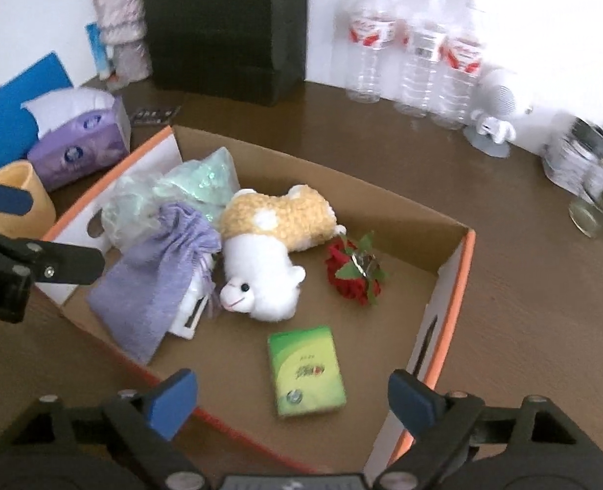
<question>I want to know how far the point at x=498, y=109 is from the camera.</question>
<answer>The estimated depth of the point at x=498, y=109 from the camera is 457 millimeters.</answer>
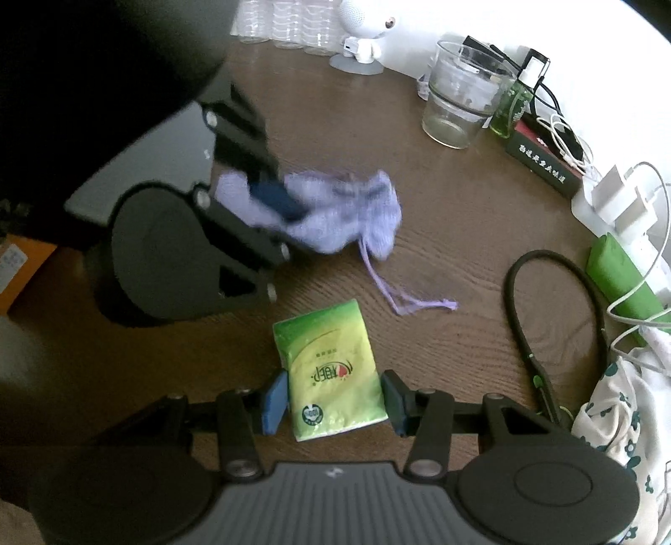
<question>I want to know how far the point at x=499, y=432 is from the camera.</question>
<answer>The estimated depth of the point at x=499, y=432 from the camera is 67 millimeters.</answer>
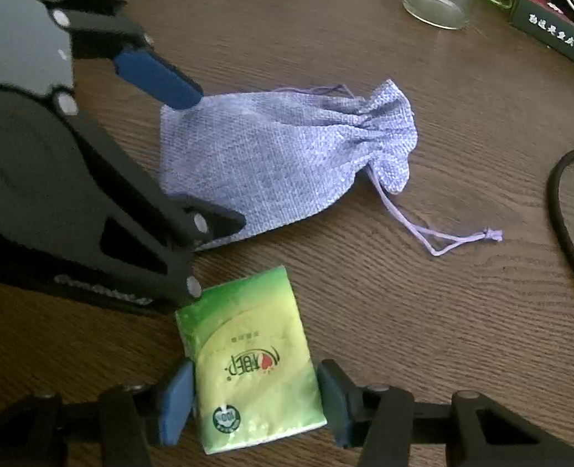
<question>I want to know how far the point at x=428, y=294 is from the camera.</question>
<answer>The estimated depth of the point at x=428, y=294 from the camera is 189 millimeters.</answer>
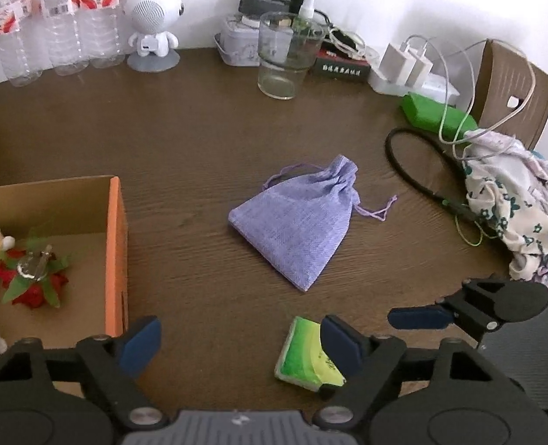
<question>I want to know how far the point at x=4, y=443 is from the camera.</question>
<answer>The estimated depth of the point at x=4, y=443 from the camera is 33 millimeters.</answer>
